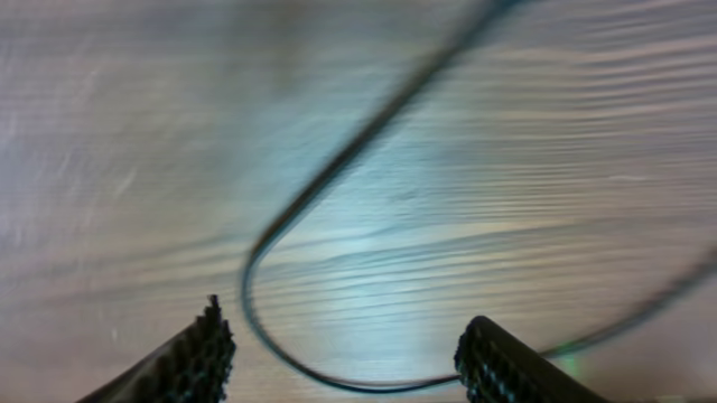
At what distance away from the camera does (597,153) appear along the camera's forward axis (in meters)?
0.135

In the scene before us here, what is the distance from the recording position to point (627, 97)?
0.396ft

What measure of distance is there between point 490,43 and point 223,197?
112 millimetres

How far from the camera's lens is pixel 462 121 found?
126mm

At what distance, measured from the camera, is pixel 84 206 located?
150mm

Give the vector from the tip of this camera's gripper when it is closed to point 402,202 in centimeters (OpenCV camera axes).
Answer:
(2.0, -3.4, 5.5)

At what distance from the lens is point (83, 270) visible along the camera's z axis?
176 mm

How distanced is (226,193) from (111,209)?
5.1 cm

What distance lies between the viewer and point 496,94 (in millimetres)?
120

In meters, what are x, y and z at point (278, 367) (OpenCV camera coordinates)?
(-0.051, 0.113, 0.242)

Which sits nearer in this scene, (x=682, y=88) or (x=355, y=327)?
(x=682, y=88)

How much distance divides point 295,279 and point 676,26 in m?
0.172

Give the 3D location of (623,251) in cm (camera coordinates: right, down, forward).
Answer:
(12.7, 2.4, 17.1)

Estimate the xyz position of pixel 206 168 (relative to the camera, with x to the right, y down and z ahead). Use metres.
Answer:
(-0.056, -0.012, 0.138)

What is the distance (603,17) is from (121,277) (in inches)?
8.79

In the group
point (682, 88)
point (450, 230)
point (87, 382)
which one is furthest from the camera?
point (87, 382)

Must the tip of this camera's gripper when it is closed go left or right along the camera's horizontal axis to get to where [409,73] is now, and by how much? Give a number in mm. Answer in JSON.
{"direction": "right", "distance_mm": 17}

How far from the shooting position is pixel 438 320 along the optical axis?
20.7 cm

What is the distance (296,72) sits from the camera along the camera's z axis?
0.375ft

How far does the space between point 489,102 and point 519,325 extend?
0.486 ft

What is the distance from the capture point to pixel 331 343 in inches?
8.74

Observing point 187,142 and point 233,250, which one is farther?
point 233,250

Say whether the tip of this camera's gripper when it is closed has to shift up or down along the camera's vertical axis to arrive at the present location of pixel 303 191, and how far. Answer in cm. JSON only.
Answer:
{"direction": "up", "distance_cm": 3.8}

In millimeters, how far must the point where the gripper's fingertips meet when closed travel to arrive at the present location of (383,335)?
132

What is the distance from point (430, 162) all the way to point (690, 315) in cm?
19.4

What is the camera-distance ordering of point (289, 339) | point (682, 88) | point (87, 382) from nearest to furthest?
point (682, 88) → point (289, 339) → point (87, 382)

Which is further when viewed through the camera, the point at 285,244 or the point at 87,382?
the point at 87,382
